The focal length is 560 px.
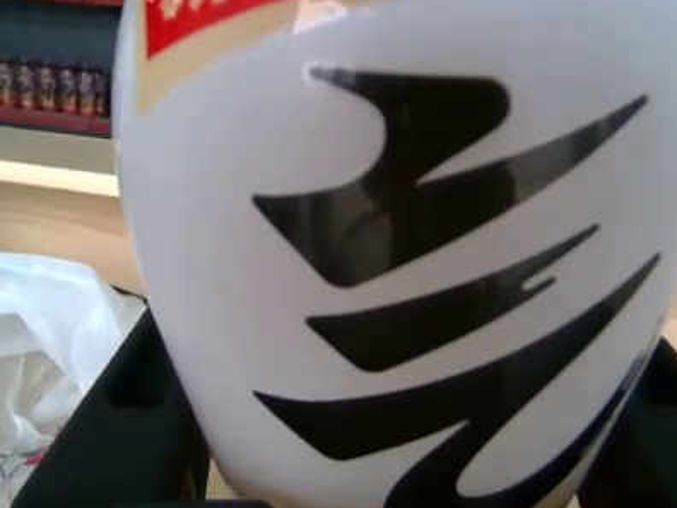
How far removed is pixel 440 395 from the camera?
0.06 m

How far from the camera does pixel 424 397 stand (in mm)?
61

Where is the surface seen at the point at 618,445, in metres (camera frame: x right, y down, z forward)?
(0.039, 0.027, 0.077)

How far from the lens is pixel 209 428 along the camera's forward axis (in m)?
0.08

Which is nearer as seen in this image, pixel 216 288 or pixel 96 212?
pixel 216 288

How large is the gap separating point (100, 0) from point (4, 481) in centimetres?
166.5

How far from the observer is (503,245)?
0.05 meters

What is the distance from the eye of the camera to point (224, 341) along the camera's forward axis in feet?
0.21

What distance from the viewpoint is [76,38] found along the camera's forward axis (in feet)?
5.91

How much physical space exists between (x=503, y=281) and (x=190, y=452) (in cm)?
5.1

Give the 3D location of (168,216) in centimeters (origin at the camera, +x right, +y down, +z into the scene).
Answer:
(-1.8, -0.4, 6.0)

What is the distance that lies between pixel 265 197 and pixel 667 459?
60mm

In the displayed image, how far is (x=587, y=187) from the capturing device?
52mm

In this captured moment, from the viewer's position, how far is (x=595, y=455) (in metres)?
0.08

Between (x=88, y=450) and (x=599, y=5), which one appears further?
(x=88, y=450)

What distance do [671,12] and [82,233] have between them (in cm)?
63.6

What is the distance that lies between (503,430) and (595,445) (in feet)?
0.06

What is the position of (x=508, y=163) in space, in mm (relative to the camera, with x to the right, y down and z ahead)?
(15, -8, 50)

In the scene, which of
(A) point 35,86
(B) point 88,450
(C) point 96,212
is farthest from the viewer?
(A) point 35,86

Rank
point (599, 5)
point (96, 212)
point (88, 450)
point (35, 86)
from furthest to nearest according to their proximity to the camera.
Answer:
point (35, 86)
point (96, 212)
point (88, 450)
point (599, 5)

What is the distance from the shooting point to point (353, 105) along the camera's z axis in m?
0.05

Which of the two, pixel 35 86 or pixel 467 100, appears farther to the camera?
pixel 35 86
